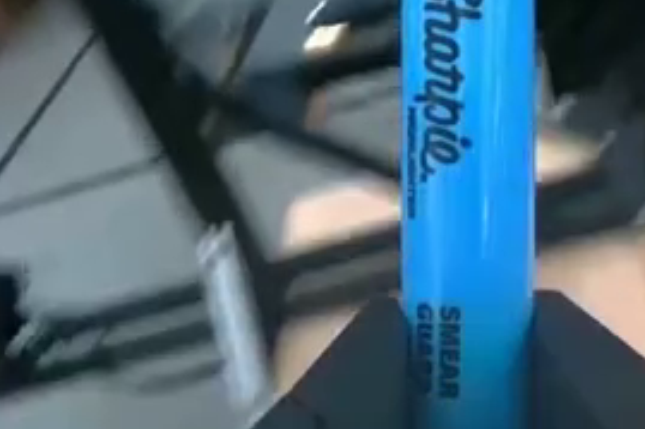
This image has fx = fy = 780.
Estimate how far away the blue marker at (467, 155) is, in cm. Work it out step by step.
Physical span ~ 1.6 cm
Edges: (404, 155), (533, 155)
Span in pixels = 533 - 404 = 129 px
Distance from the camera = focal length * physical span / span in pixels = 780 * 1.6 / 129 = 9.7 cm
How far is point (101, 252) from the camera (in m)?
2.55
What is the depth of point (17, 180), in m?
3.23
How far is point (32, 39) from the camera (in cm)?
502.5
